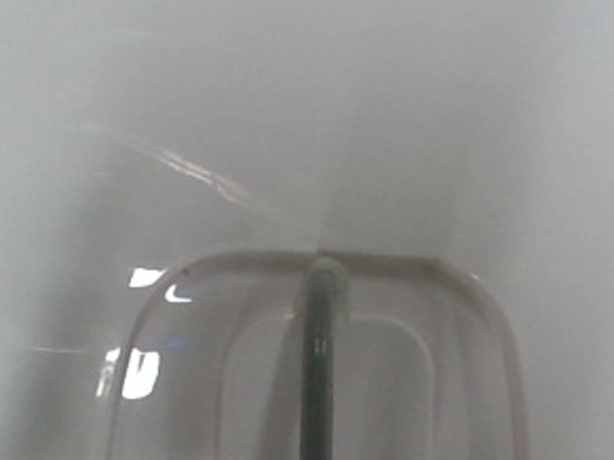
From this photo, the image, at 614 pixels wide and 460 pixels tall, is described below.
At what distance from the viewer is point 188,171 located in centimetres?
19.5

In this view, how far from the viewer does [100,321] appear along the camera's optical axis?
0.634 feet

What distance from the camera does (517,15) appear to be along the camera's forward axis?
7.45 inches

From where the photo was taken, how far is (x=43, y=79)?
182 millimetres

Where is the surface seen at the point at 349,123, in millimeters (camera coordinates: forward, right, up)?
(195, 10, 25)

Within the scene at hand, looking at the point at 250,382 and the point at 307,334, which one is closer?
the point at 307,334

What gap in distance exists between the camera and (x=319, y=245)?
8.02 inches

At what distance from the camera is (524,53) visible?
19.2 centimetres

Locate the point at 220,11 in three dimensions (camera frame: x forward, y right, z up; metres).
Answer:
(0.184, -0.019, 0.048)

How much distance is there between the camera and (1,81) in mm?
178

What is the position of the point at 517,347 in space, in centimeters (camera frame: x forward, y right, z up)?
(20.4, 5.4, -3.0)

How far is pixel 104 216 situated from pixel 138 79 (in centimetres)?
3.2

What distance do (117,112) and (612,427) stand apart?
14.0 cm

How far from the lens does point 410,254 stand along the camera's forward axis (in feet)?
0.678

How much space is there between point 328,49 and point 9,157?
7.4 centimetres

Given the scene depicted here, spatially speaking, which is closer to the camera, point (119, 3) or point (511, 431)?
point (119, 3)

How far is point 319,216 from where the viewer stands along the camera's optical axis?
0.202 metres

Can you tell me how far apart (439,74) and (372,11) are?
0.022 m

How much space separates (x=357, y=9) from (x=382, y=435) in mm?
103

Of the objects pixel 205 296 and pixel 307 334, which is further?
pixel 205 296

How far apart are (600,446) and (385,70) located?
106mm
